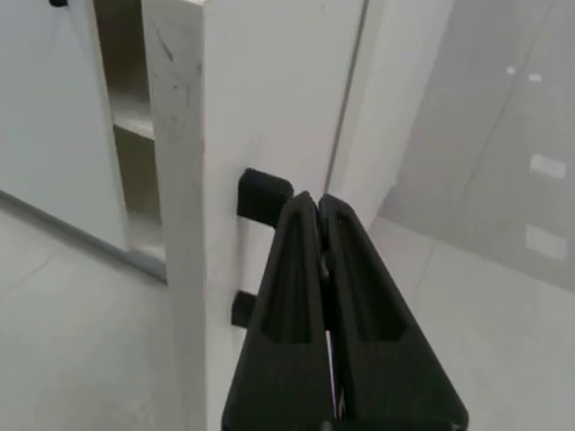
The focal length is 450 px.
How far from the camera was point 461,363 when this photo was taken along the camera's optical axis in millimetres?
933

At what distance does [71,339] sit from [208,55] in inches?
34.98

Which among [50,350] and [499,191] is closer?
[50,350]

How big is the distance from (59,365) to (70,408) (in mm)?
93

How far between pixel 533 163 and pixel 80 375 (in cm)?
106.7

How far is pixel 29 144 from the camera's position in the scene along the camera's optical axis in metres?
0.855

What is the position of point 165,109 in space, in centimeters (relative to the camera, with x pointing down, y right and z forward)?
(-3.1, -3.6, 13.1)

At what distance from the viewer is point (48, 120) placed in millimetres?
786

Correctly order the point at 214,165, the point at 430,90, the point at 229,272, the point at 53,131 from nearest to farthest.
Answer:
the point at 214,165, the point at 229,272, the point at 53,131, the point at 430,90

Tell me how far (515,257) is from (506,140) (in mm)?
341

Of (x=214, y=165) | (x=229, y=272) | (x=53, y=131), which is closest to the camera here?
(x=214, y=165)

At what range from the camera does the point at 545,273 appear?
116.8 centimetres

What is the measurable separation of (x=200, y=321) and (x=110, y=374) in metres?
0.725

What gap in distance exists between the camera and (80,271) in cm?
98.7

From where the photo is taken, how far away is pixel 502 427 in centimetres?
83.2

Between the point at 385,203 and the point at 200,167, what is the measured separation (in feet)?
3.775

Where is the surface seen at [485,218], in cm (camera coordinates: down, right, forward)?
(0.8, 52.0, 115.5)

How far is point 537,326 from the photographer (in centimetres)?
102.2

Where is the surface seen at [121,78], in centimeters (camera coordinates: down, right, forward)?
(-24.4, -29.4, 78.9)

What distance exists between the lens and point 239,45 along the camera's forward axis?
0.141 metres

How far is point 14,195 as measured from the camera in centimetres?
99.7

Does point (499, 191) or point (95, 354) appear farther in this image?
point (499, 191)
